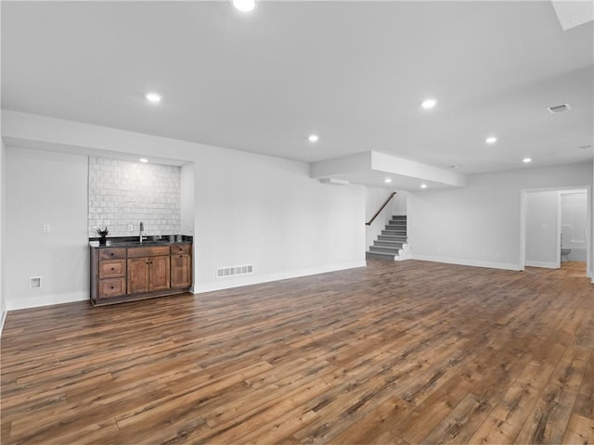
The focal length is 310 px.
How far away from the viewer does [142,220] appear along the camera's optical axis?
18.2 ft

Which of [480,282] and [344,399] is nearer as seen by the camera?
[344,399]

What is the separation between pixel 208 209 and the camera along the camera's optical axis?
5617 millimetres

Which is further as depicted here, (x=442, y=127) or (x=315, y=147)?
(x=315, y=147)

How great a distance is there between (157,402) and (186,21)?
2.64m

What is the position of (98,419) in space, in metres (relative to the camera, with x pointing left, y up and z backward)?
(1.28, -1.28, -2.00)

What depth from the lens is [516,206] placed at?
8.03 m

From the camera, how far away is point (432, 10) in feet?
6.38

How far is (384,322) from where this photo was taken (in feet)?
12.9

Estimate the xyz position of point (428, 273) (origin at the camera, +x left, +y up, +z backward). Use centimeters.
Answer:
(-322, -124, -757)

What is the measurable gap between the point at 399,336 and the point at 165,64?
3551mm

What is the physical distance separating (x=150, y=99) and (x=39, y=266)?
318 centimetres

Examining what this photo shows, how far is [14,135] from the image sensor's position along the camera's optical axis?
150 inches

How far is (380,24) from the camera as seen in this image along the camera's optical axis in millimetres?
2092

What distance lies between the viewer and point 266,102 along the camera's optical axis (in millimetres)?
3486

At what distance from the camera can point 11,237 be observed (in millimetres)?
4363

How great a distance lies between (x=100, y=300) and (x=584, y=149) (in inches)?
341

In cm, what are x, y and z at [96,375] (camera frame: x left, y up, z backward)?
(167, -128, -258)

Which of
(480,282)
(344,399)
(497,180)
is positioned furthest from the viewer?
(497,180)

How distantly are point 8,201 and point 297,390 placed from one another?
478cm

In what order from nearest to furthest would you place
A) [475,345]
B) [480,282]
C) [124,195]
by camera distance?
1. [475,345]
2. [124,195]
3. [480,282]

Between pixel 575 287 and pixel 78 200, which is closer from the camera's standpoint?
pixel 78 200

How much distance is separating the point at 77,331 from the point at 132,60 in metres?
3.02
